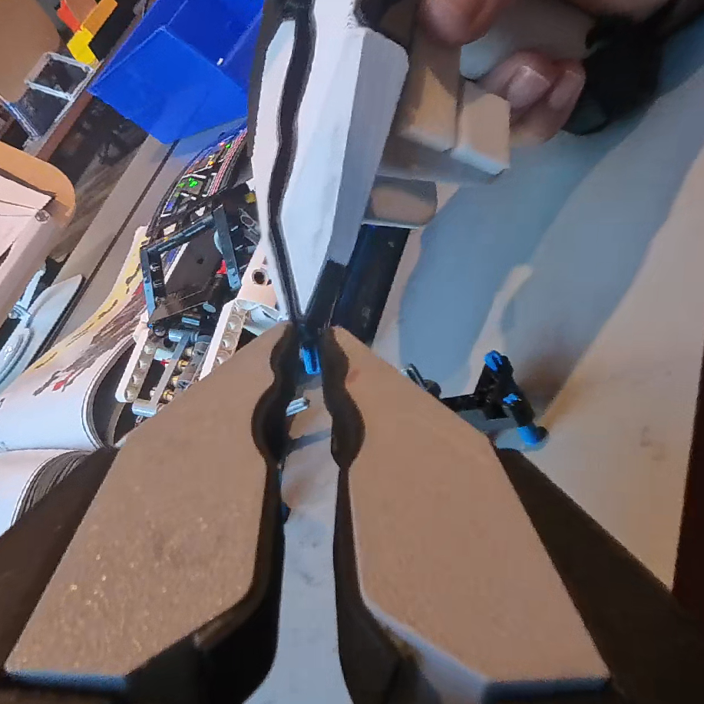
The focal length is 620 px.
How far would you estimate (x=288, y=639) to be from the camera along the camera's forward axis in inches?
7.40

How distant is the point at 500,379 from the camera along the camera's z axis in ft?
0.581

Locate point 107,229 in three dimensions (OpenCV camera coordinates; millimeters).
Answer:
(-295, -142, 732)

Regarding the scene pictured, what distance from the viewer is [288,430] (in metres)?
0.252

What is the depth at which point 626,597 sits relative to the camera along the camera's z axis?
0.240 feet

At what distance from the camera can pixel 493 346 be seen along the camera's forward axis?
20.6 cm

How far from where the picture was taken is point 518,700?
62 millimetres

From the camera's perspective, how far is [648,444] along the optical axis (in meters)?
0.154

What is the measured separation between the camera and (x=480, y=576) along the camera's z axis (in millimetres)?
75

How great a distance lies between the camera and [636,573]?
0.076m
